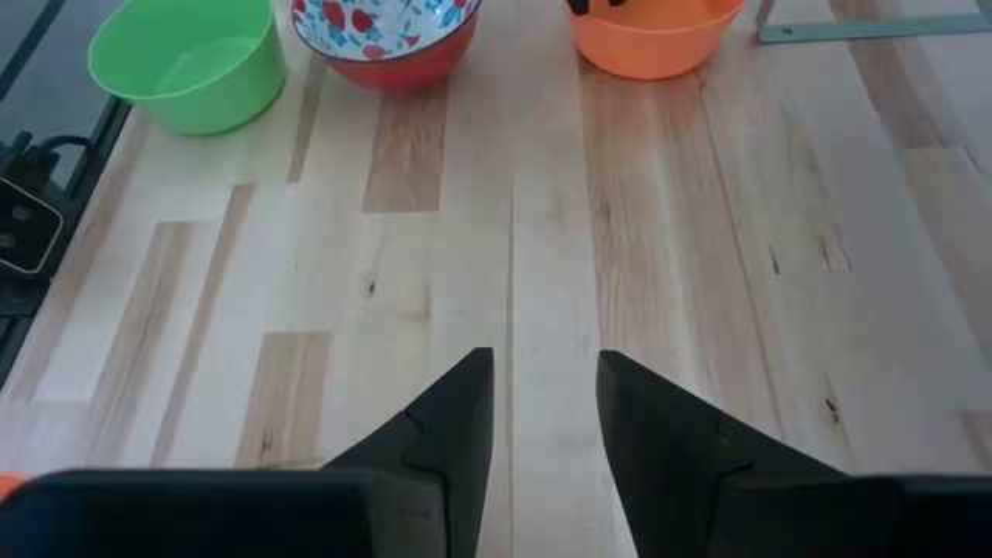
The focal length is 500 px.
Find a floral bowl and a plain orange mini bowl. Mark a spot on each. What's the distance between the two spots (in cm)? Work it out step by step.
Floral bowl: at (391, 41), depth ≈ 35.5 cm
Plain orange mini bowl: at (645, 39), depth ≈ 29.3 cm
Gap across the image ≈ 16.5 cm
Depth gap = 35.5 - 29.3 = 6.2 cm
Straight-line distance = √(gap across the image² + depth gap²) = √(16.5² + 6.2²) = 17.6 cm
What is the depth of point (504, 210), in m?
0.292
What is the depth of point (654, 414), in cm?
7.6
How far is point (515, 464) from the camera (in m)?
0.228
